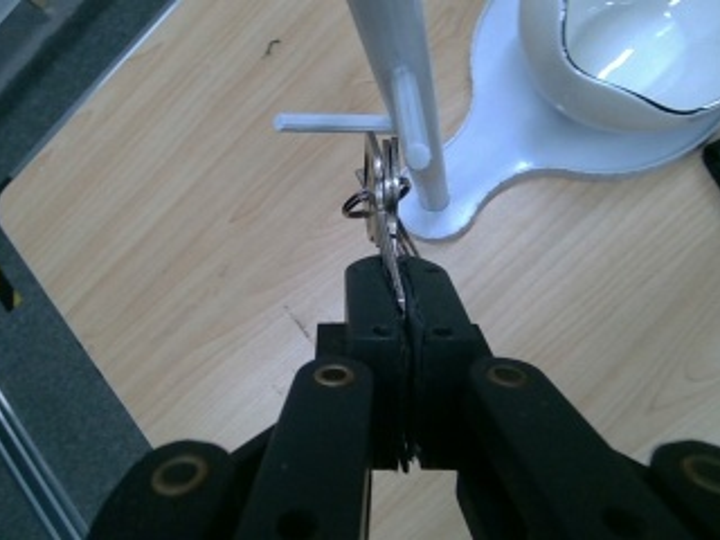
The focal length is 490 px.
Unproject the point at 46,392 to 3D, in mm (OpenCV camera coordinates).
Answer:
(-735, 287, 1108)

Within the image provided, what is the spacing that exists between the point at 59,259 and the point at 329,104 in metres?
0.261

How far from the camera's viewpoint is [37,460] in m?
1.092

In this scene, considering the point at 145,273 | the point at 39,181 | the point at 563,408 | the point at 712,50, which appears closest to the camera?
the point at 563,408

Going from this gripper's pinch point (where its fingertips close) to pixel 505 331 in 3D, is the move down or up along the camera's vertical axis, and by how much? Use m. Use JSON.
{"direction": "down", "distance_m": 0.033}

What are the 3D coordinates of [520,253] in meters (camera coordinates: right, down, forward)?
(0.106, -0.011, 0.328)

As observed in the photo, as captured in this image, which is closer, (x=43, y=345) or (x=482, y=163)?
(x=482, y=163)

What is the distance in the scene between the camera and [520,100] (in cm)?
32.9

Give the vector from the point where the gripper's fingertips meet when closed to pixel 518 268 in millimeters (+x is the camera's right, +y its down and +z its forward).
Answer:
(99, -8, 214)

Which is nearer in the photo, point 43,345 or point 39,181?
point 39,181

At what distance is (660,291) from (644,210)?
5.2 cm

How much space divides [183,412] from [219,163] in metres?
0.195

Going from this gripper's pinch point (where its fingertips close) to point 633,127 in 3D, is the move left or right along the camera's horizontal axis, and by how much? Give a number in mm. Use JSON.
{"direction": "right", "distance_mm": 143}

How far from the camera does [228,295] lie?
367 millimetres

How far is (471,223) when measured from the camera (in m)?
0.334

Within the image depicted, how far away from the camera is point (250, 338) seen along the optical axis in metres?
0.359

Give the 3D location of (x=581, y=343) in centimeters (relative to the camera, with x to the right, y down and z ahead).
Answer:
(14.0, 4.6, 31.4)

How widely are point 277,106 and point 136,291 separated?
7.26 inches

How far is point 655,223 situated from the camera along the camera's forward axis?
1.030 ft

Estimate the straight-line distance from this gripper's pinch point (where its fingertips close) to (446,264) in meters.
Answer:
0.230

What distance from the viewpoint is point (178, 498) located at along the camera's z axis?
5.3cm

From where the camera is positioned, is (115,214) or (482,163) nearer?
(482,163)

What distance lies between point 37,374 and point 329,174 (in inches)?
43.49

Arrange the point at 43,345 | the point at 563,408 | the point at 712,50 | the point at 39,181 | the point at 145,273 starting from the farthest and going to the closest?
1. the point at 43,345
2. the point at 39,181
3. the point at 145,273
4. the point at 712,50
5. the point at 563,408

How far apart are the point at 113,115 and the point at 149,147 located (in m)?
0.048

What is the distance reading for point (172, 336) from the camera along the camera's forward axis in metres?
0.372

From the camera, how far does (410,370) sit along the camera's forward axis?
8.2 centimetres
